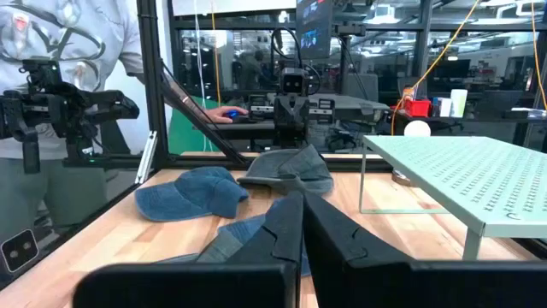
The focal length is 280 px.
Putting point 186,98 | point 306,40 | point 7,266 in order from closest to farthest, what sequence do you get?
point 7,266, point 186,98, point 306,40

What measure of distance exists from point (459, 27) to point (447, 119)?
1.693 metres

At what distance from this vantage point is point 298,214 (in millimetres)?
83

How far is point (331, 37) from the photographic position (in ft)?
3.598

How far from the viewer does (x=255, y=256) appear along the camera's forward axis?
2.33 inches

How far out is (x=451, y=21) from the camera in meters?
3.247

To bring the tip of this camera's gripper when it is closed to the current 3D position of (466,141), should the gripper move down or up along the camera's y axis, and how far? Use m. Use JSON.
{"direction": "up", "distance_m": 0.040}

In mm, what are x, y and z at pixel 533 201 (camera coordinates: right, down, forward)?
(221, 41, 238)

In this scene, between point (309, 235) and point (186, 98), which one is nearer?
point (309, 235)

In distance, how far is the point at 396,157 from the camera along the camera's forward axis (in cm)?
36.9

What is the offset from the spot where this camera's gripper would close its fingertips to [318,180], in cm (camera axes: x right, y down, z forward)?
(8.4, 4.3, 56.0)

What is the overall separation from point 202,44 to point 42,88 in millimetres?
3139

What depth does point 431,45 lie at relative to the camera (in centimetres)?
329.9

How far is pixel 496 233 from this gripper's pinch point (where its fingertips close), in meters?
0.182

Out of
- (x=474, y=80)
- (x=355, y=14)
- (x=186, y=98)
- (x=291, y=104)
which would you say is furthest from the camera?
(x=474, y=80)

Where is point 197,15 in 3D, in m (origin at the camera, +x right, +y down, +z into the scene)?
(-1.010, -1.720, 3.425)

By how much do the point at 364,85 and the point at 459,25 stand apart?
1308 millimetres

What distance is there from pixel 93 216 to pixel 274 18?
132.61 inches

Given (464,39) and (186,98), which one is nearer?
(186,98)

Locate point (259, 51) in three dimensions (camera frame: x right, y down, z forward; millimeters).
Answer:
(-246, -1280, 3459)

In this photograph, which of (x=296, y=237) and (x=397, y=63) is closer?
(x=296, y=237)

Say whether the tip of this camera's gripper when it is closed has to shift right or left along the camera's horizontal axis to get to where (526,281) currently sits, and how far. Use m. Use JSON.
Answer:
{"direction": "right", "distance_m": 0.021}

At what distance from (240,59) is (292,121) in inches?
125.72

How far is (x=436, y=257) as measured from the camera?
413mm

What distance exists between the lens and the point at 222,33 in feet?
11.344

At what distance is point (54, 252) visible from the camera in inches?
16.01

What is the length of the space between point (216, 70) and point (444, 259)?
3.523m
